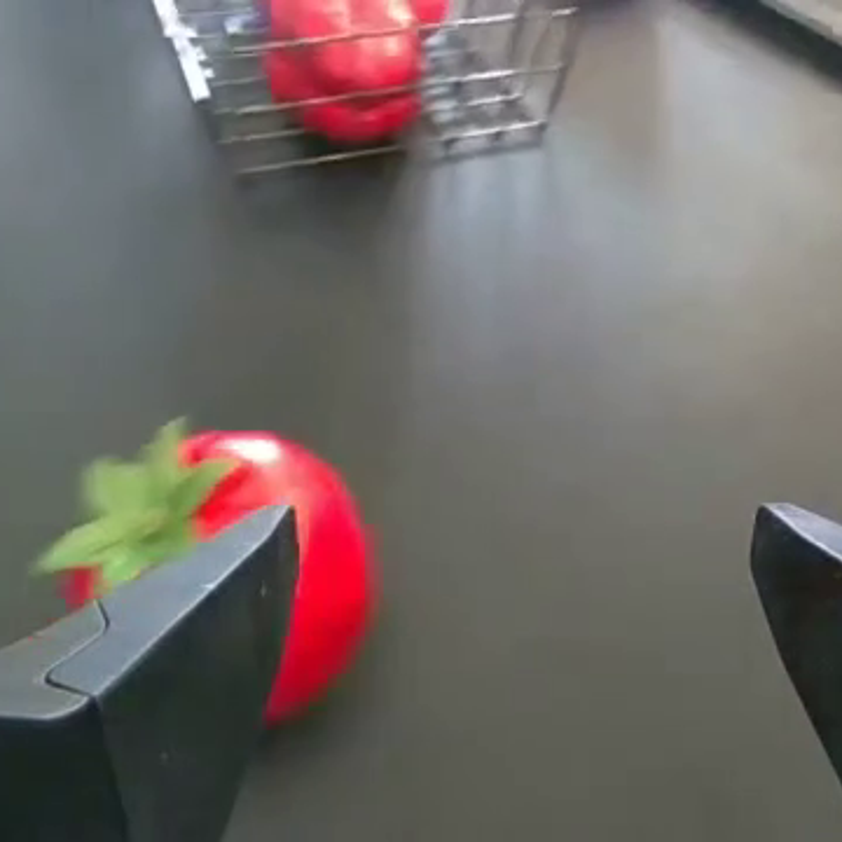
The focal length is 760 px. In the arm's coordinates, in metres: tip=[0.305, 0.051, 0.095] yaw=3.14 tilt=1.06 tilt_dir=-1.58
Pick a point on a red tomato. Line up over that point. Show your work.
Red tomato: at (281, 475)
Where the gripper would land: (507, 765)
Gap right in the picture: about -0.053 m
Gap up in the picture: about 0.044 m
Picture right, in the arm's axes = (cos(yaw), sin(yaw)) = (cos(3.14), sin(3.14)) = (-1.000, 0.002)
Picture up, in the arm's axes = (-sin(yaw), cos(yaw)) = (-0.002, -1.000)
Move = gap right * picture right + gap up * picture up = -0.053 * (-1.000, 0.002) + 0.044 * (-0.002, -1.000) = (0.053, -0.044) m
Goal = tip + move = (0.305, 0.051) + (0.053, -0.044) = (0.358, 0.007) m
Distance to move = sqrt(0.053^2 + (-0.044)^2) = 0.069 m
Lined up to begin with (within 0.02 m)? 0.069 >= 0.02, so no
